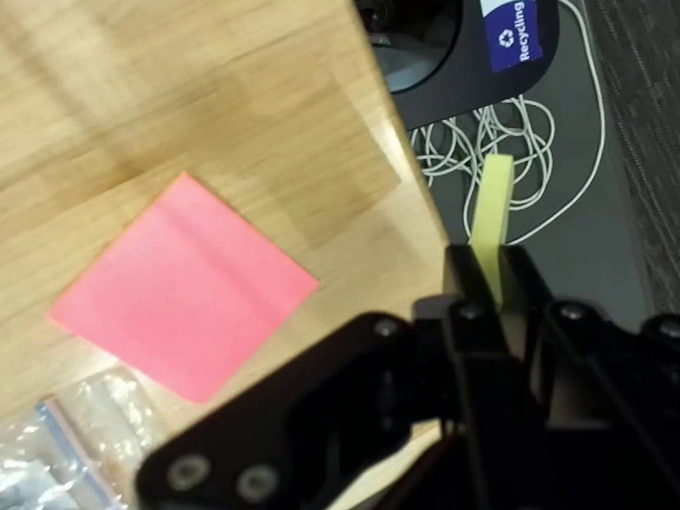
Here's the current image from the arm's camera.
Pick the nearer of the recycling bin and the pink paper square. pink paper square
Checking: how far is the light-wood bench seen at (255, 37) from the recycling bin seen at (455, 99)? Measure in centimetres. Round it. Just the number. 56
How wide does the pink paper square measure? Measure in centimetres. Round it. Just the number. 8
